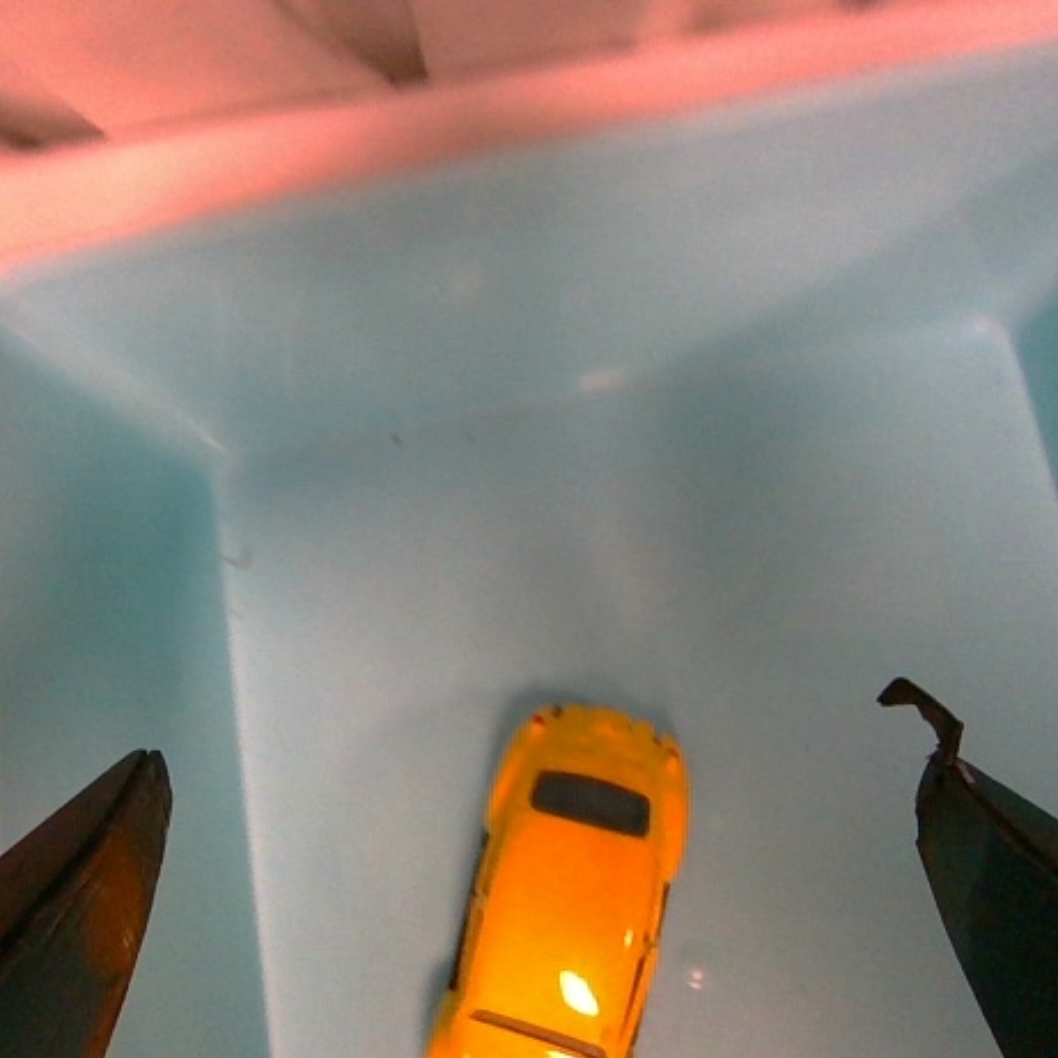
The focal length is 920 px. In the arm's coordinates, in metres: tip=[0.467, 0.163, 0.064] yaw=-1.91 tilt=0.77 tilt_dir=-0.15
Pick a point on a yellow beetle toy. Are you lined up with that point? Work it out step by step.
Yellow beetle toy: pixel (561, 907)
Spot straight below the gripper: (553, 770)
Offset right in the image ≈ 0.002 m
Offset up in the image ≈ -0.029 m
Image right, in the arm's axes = (cos(yaw), sin(yaw)) = (cos(-1.91), sin(-1.91)) = (-0.333, -0.943)
Image up, in the arm's axes = (-sin(yaw), cos(yaw)) = (0.943, -0.333)
Move = offset right × image right + offset up × image up = 0.002 × (-0.333, -0.943) + (-0.029) × (0.943, -0.333) = (-0.028, 0.008) m
New position = tip + move = (0.467, 0.163) + (-0.028, 0.008) = (0.439, 0.171) m
Distance to move = √((-0.028)² + 0.008²) = 0.029 m
Lined up (within 0.02 m)? 0.029 ≥ 0.02, so no
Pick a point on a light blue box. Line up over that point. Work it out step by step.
Light blue box: pixel (625, 391)
Spot straight below the gripper: (553, 770)
Offset right in the image ≈ 0.019 m
Offset up in the image ≈ 0.101 m
Image right, in the arm's axes = (cos(yaw), sin(yaw)) = (cos(-1.91), sin(-1.91)) = (-0.333, -0.943)
Image up, in the arm's axes = (-sin(yaw), cos(yaw)) = (0.943, -0.333)
Move = offset right × image right + offset up × image up = 0.019 × (-0.333, -0.943) + 0.101 × (0.943, -0.333) = (0.089, -0.052) m
New position = tip + move = (0.467, 0.163) + (0.089, -0.052) = (0.556, 0.111) m
Distance to move = √(0.089² + (-0.052)²) = 0.103 m
Lined up before the move (within 0.02 m)? 0.103 ≥ 0.02, so no
